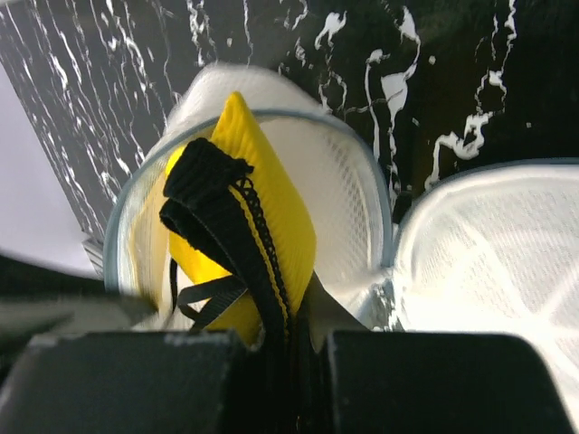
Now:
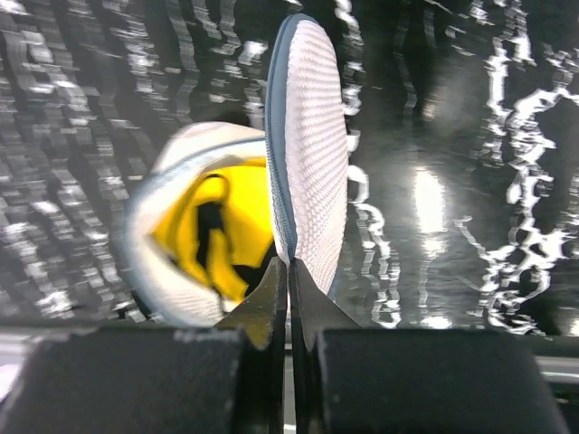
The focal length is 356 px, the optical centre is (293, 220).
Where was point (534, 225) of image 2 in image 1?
out of view
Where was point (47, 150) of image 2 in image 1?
[117, 110]
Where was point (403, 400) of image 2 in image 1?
on the gripper
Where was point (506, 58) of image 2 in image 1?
out of view
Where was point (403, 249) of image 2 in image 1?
hidden
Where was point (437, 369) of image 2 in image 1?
on the gripper
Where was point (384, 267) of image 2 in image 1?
hidden
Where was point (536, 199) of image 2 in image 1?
out of view
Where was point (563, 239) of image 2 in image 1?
out of view
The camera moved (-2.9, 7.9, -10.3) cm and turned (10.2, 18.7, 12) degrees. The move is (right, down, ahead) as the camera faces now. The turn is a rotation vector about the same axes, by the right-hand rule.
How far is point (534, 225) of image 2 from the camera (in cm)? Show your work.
In image 1: out of view, so can't triangulate
Estimated depth ≈ 28.5 cm
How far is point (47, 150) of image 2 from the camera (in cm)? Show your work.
In image 1: (117, 110)
Lens distortion: small
Without the rotation = (117, 110) rotated by (-10.2, -18.7, -12) degrees = (-71, 218)
Disparity in x = -71 − 47 = -118 px
Pixels from centre = -71 − 293 = -364 px
Depth = (focal length × move right − pixels from centre × move ahead) ÷ disparity = (356 × (-2.9) − (-364) × (-10.3)) ÷ (-118) = (-1032.4 − 3749.2) ÷ (-118) = -4781.6 ÷ (-118) = 40.5 cm
